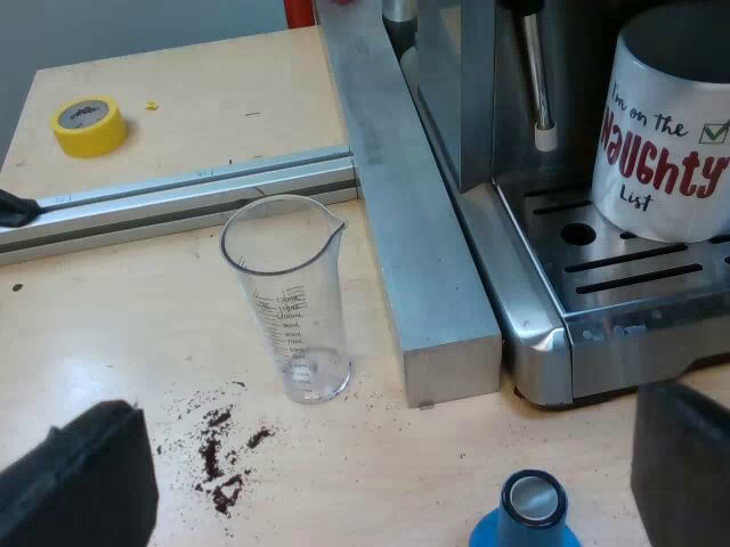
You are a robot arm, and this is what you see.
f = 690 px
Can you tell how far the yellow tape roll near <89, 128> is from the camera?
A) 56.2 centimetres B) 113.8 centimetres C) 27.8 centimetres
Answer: A
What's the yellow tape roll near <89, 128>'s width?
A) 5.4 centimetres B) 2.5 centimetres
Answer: A
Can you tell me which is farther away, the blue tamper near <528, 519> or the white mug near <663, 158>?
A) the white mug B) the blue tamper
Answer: A
